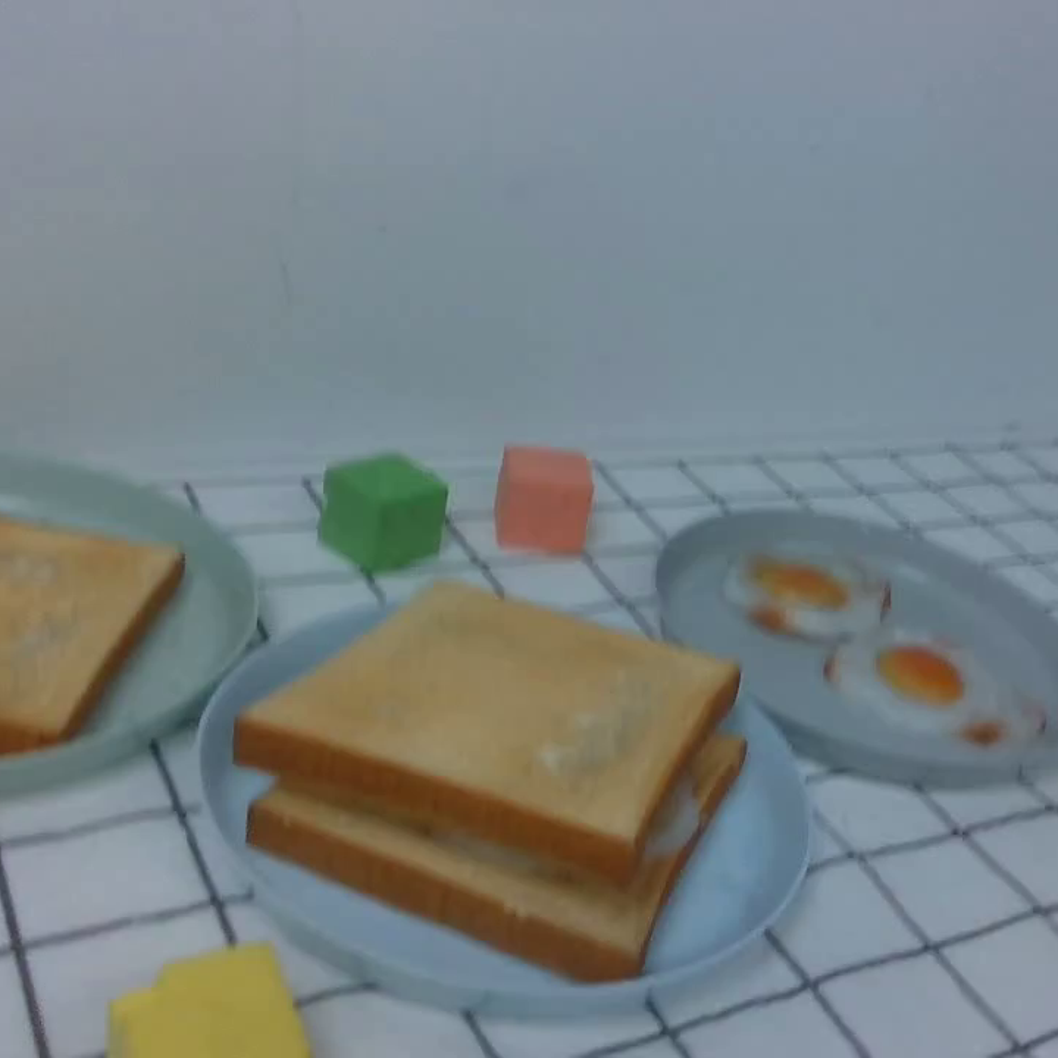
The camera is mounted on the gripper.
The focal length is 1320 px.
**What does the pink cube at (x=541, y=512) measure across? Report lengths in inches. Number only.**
1.6

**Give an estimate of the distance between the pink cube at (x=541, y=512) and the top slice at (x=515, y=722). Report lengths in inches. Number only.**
7.2

